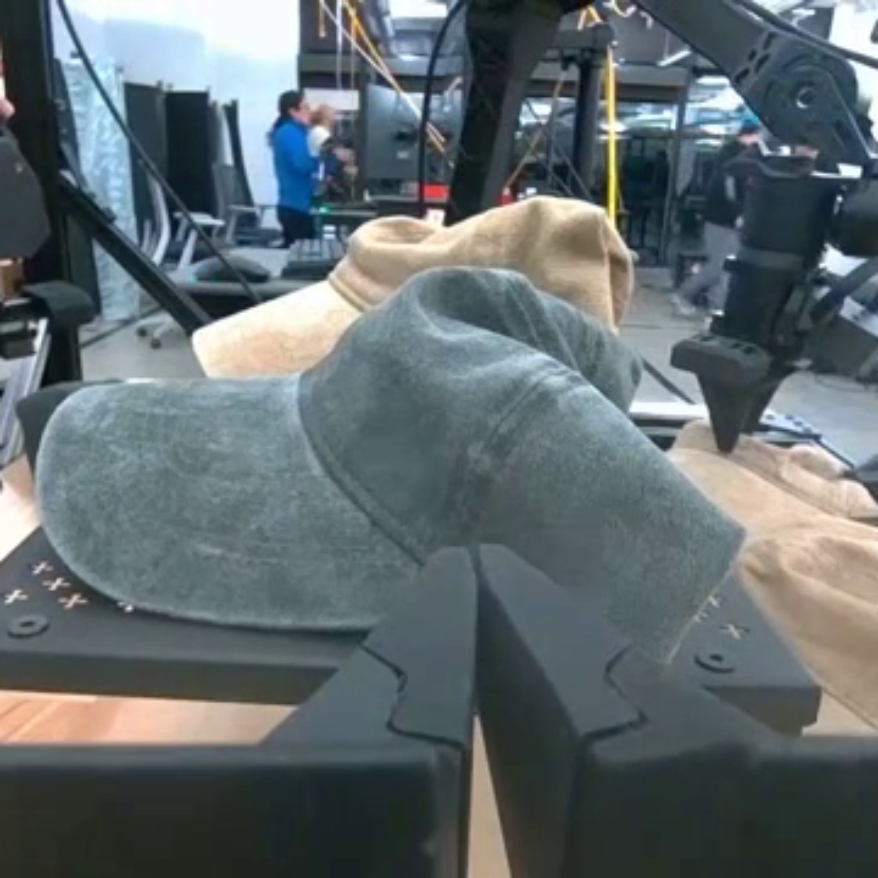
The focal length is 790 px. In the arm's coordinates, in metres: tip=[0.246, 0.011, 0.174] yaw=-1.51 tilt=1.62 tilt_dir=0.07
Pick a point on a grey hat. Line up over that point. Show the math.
Grey hat: at (252, 498)
Spot straight below the gripper: below the picture
Offset right in the picture ~ -0.050 m
Offset up in the picture ~ 0.100 m
Picture right, in the arm's axes = (cos(yaw), sin(yaw)) = (cos(-1.51), sin(-1.51)) = (0.061, -0.998)
Picture up, in the arm's axes = (-sin(yaw), cos(yaw)) = (0.998, 0.061)
Move = offset right * picture right + offset up * picture up = -0.050 * (0.061, -0.998) + 0.100 * (0.998, 0.061) = (0.097, 0.056) m
Goal = tip + move = (0.246, 0.011) + (0.097, 0.056) = (0.343, 0.067) m
Length of the move = sqrt(0.097**2 + 0.056**2) = 0.112 m
Lined up to begin with (within 0.02 m)? 0.112 >= 0.02, so no
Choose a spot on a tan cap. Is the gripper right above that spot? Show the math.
Tan cap: at (837, 581)
Spot straight below the gripper: below the picture
Offset right in the picture ~ 0.213 m
Offset up in the picture ~ 0.257 m
Picture right, in the arm's axes = (cos(yaw), sin(yaw)) = (cos(-1.51), sin(-1.51)) = (0.061, -0.998)
Picture up, in the arm's axes = (-sin(yaw), cos(yaw)) = (0.998, 0.061)
Move = offset right * picture right + offset up * picture up = 0.213 * (0.061, -0.998) + 0.257 * (0.998, 0.061) = (0.269, -0.197) m
Goal = tip + move = (0.246, 0.011) + (0.269, -0.197) = (0.515, -0.186) m
Length of the move = sqrt(0.269**2 + (-0.197)**2) = 0.333 m
Lined up (within 0.02 m)? 0.333 >= 0.02, so no
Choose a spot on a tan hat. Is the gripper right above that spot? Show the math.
Tan hat: at (549, 240)
Spot straight below the gripper: below the picture
Offset right in the picture ~ 0.044 m
Offset up in the picture ~ 0.219 m
Picture right, in the arm's axes = (cos(yaw), sin(yaw)) = (cos(-1.51), sin(-1.51)) = (0.061, -0.998)
Picture up, in the arm's axes = (-sin(yaw), cos(yaw)) = (0.998, 0.061)
Move = offset right * picture right + offset up * picture up = 0.044 * (0.061, -0.998) + 0.219 * (0.998, 0.061) = (0.221, -0.031) m
Goal = tip + move = (0.246, 0.011) + (0.221, -0.031) = (0.467, -0.020) m
Length of the move = sqrt(0.221**2 + (-0.031)**2) = 0.223 m
Lined up (within 0.02 m)? 0.223 >= 0.02, so no
